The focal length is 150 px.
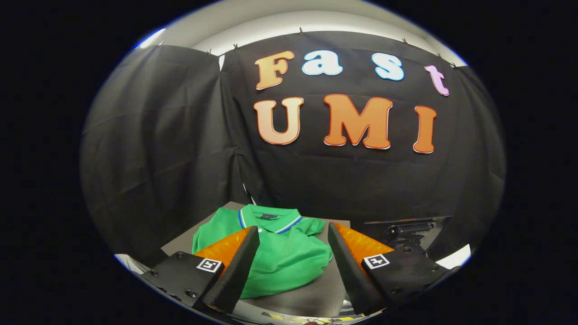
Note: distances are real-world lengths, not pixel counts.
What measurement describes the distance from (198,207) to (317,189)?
75.1cm

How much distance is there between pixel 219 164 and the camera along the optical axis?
822mm

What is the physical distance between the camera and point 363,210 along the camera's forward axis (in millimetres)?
815

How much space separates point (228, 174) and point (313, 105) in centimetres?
71.6

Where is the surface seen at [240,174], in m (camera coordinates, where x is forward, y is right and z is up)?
(0.977, -0.367, -0.082)

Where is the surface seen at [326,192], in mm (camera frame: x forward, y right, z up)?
(873, 205, -194)

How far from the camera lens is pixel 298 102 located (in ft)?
2.50

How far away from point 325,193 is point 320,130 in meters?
0.44

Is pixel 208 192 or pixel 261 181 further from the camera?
pixel 261 181

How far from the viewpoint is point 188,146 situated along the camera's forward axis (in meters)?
0.64

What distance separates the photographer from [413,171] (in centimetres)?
65.0

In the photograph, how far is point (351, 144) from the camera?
74.5 cm

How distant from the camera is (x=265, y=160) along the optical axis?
95.2 cm

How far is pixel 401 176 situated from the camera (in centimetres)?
68.6

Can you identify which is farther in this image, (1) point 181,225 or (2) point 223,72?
(2) point 223,72

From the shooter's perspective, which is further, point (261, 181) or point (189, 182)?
point (261, 181)

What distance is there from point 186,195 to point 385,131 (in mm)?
1169
